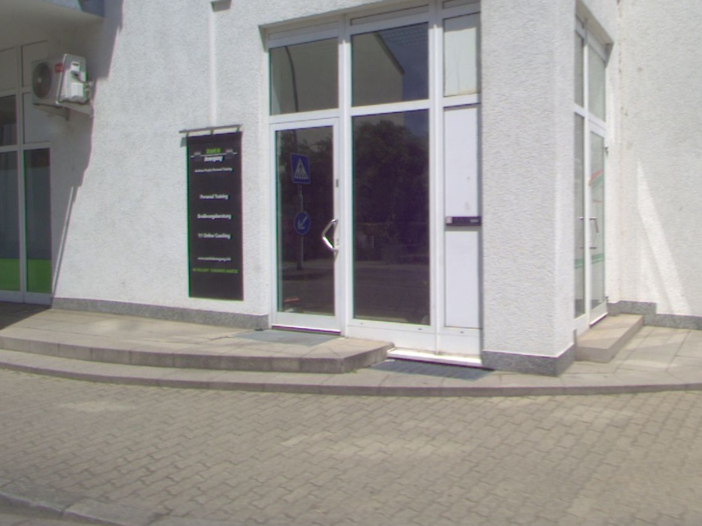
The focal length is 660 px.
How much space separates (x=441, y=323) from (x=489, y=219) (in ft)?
3.58

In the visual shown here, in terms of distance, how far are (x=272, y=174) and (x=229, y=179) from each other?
545 millimetres

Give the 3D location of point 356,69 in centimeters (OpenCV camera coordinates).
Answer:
(7, -191, 678)

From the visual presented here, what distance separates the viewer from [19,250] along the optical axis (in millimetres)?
10818

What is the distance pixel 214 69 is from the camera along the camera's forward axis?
7.77 metres

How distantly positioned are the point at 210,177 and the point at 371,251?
3.67 meters

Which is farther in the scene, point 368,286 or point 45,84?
point 368,286

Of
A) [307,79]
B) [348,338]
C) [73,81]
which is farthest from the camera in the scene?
[307,79]

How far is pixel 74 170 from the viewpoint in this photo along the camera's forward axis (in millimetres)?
9525

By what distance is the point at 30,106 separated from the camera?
10.4 metres

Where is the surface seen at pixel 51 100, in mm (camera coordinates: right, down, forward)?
(-3722, -1996, 9048)

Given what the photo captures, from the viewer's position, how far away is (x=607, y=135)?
295 inches

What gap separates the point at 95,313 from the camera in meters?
9.23

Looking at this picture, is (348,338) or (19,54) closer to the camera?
(348,338)

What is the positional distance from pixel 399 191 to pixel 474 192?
8316mm

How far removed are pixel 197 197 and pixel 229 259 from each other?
0.85m

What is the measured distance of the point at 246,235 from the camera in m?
7.62

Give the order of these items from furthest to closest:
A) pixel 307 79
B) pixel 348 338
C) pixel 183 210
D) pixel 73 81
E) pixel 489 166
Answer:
pixel 307 79 → pixel 73 81 → pixel 183 210 → pixel 348 338 → pixel 489 166

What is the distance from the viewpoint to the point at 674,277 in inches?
296

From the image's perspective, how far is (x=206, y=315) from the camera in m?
7.99

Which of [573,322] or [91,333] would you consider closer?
[573,322]

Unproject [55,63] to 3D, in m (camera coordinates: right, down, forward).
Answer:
(-3.62, -2.42, 8.89)

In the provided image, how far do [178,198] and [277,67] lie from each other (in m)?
1.96
